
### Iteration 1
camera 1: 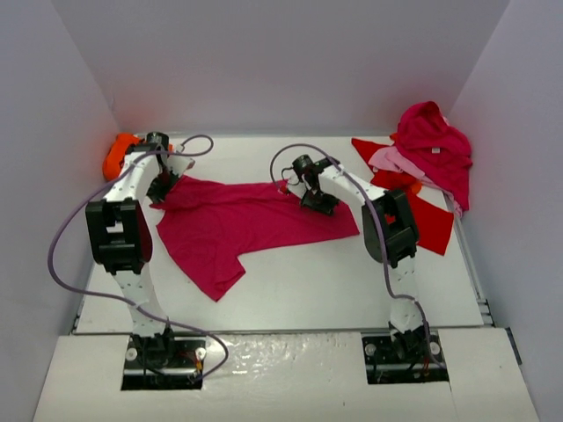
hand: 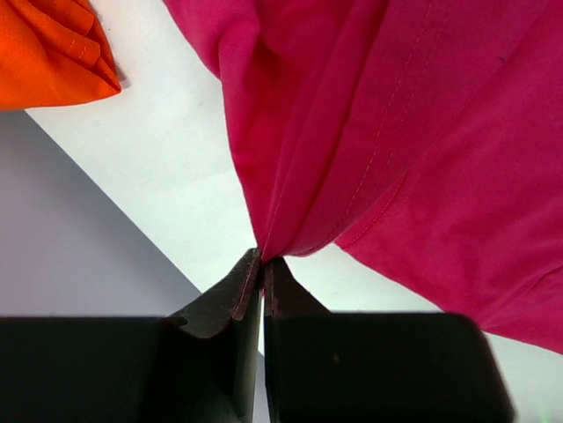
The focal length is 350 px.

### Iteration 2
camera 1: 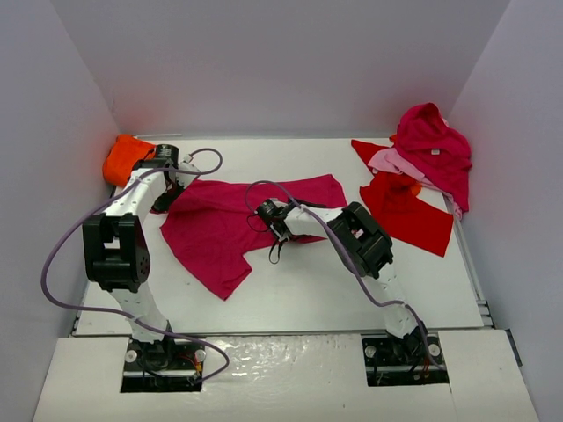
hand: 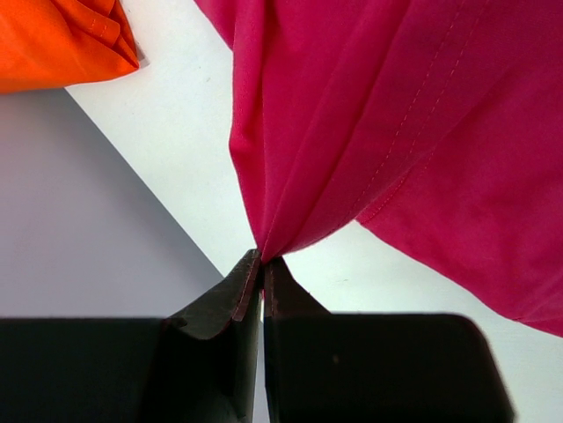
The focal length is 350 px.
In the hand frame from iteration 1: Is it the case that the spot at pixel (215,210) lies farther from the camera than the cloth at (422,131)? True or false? true
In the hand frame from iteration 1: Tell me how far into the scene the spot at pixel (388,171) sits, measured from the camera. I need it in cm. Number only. 15.1
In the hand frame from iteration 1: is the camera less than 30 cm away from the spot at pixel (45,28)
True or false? true
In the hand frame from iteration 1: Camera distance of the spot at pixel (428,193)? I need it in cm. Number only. 18.9
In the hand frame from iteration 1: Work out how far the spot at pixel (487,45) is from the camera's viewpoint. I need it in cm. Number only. 12.8
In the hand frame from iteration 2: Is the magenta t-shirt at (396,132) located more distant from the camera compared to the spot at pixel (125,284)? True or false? false
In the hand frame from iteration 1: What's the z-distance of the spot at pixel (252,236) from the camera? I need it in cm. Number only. 26.7
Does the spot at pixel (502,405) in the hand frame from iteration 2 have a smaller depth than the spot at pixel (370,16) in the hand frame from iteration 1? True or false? true
